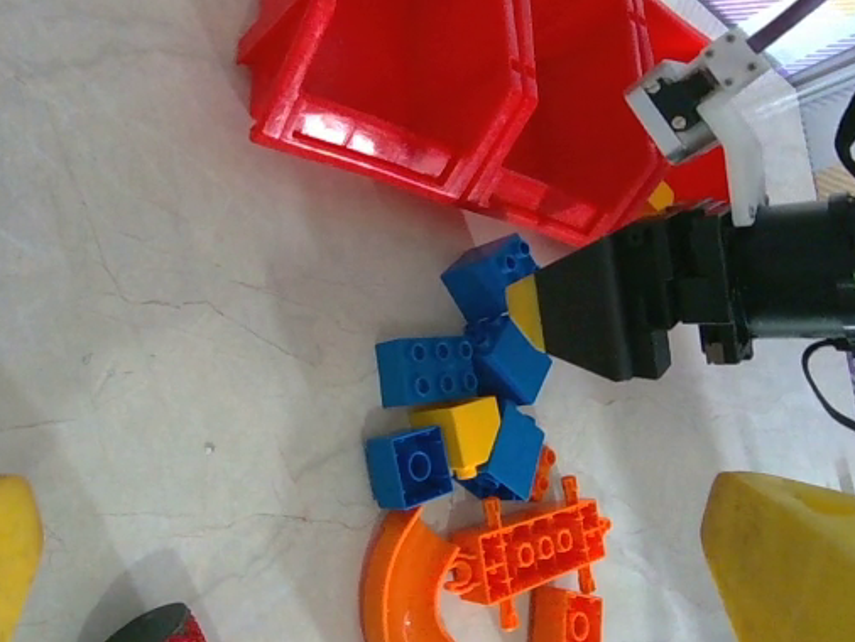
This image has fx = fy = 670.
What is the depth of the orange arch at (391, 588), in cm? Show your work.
True size ≈ 3.7 cm
Edges: (360, 591), (441, 584)
Size in pixels = √((441 − 360)² + (591 − 584)²) = 81 px
Distance from the camera = focal length × true size ÷ size in pixels = 670 × 3.7 ÷ 81 = 30.6 cm
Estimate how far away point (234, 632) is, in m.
0.257
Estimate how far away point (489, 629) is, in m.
0.332
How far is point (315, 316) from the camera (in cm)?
31.7
